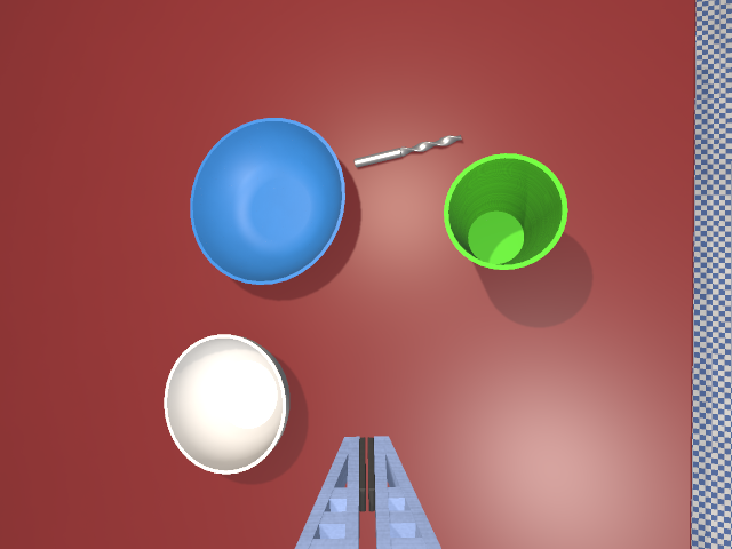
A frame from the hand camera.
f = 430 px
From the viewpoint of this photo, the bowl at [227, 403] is 42 centimetres away.
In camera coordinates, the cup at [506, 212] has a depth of 37 centimetres.
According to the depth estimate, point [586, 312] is 35 centimetres from the camera.
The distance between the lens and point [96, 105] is 49 centimetres.
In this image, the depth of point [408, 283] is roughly 39 centimetres.
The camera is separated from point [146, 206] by 46 centimetres.
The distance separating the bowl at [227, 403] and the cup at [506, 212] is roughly 31 centimetres.
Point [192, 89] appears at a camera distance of 46 centimetres.
